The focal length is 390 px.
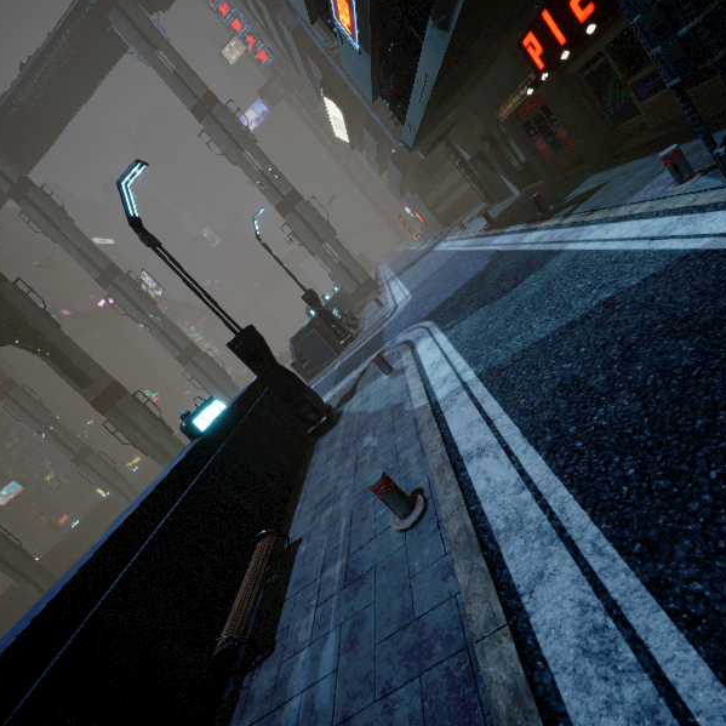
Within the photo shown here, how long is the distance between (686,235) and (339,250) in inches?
1107

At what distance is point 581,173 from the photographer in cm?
1117

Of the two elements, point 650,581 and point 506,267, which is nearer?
point 650,581

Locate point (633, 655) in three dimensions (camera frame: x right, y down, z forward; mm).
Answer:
(1383, 1494, 2012)

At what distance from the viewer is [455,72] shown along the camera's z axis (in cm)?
1015

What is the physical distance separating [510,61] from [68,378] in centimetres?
2698

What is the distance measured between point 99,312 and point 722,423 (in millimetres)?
83430

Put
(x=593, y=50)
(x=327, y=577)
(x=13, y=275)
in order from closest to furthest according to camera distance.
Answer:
(x=327, y=577) → (x=593, y=50) → (x=13, y=275)

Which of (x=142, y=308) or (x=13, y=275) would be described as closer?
(x=142, y=308)

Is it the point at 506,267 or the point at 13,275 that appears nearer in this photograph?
the point at 506,267

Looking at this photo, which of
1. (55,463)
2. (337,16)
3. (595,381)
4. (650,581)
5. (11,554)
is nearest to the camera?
(650,581)

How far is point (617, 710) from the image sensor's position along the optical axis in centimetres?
189

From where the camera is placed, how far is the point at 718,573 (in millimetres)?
2022

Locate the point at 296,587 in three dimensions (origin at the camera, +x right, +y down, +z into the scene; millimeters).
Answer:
(-818, 2756, 4806)

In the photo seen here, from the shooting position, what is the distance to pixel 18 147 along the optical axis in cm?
3298

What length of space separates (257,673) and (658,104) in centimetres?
1207

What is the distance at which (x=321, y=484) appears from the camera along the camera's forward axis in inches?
270

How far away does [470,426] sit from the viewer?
484 centimetres

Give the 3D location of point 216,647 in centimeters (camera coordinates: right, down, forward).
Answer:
(-156, 303, 417)

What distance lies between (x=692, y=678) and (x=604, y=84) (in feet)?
37.6

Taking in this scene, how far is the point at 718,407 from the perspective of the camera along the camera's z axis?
8.93 ft

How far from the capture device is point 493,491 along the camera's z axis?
3.67 m

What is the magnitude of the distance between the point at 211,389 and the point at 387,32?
3126cm
